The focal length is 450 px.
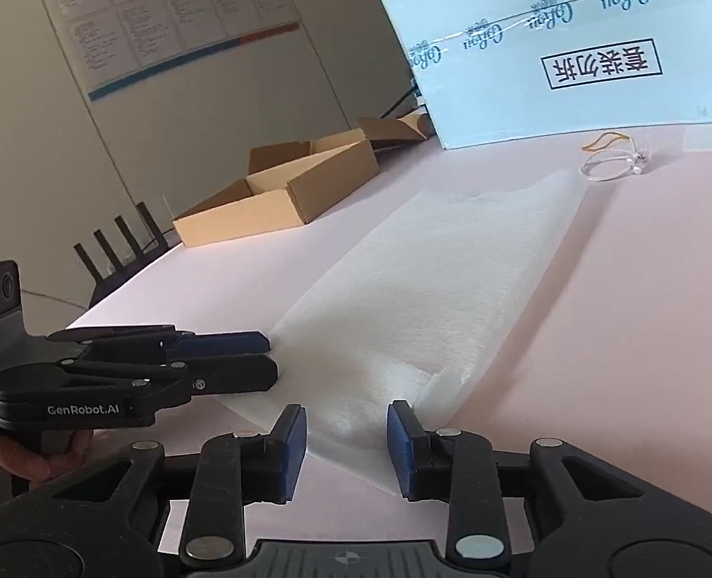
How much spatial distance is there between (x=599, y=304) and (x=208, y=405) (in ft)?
0.676

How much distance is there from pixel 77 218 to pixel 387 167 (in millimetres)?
1339

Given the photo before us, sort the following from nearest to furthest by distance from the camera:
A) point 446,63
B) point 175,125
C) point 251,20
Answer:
point 446,63 → point 175,125 → point 251,20

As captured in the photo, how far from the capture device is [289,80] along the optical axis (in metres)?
2.066

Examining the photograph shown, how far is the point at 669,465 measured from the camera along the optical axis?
10.4 cm

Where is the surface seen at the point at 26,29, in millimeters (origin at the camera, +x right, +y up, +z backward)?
(-1237, 1011, -1199)

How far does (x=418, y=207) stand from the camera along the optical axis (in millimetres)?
392

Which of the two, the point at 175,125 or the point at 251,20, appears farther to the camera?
the point at 251,20

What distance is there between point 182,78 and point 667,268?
1.945 metres

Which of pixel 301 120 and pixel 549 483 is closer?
pixel 549 483

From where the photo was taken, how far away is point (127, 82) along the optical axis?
1522 millimetres

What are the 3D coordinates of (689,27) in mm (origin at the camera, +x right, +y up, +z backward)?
(307, 242, -285)

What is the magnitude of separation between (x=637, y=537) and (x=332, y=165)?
521 millimetres

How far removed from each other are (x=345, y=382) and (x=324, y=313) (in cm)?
8.1

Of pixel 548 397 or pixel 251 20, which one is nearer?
pixel 548 397

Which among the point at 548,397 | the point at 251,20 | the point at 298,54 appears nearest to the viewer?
the point at 548,397

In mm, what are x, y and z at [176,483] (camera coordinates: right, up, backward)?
(-38, -41, -86)

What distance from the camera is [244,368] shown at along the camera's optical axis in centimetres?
21.8

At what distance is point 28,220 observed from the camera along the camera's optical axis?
4.287 ft

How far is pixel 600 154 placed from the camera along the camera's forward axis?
351mm

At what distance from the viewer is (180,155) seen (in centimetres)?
171.2

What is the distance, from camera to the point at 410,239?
1.100 feet

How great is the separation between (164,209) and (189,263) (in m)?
1.261
